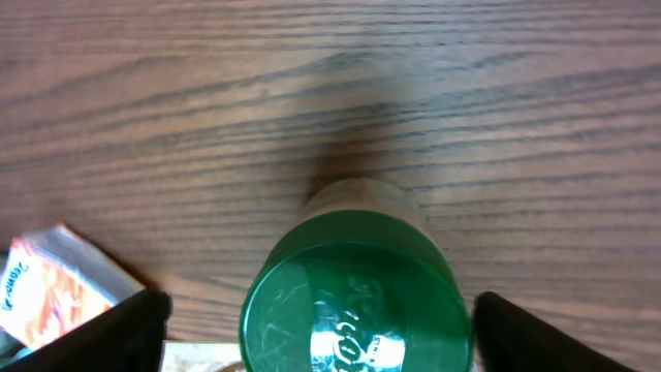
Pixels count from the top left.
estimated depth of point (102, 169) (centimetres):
18.6
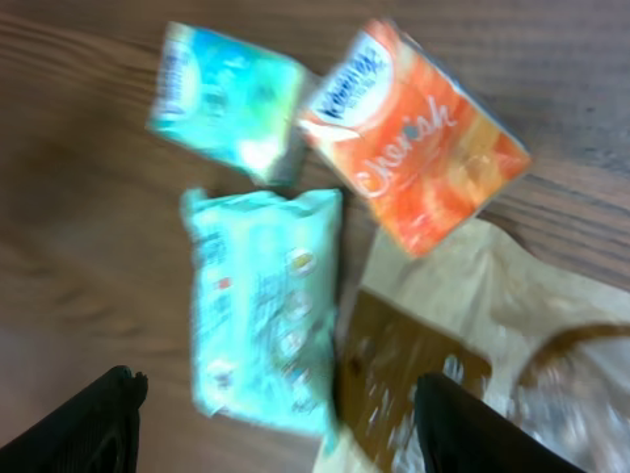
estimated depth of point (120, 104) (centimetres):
24.3
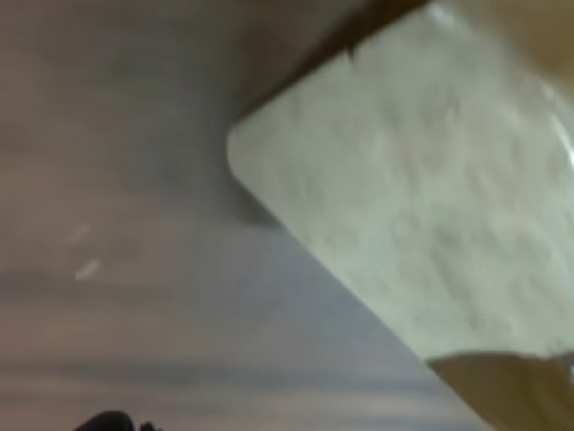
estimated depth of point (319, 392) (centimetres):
13.8
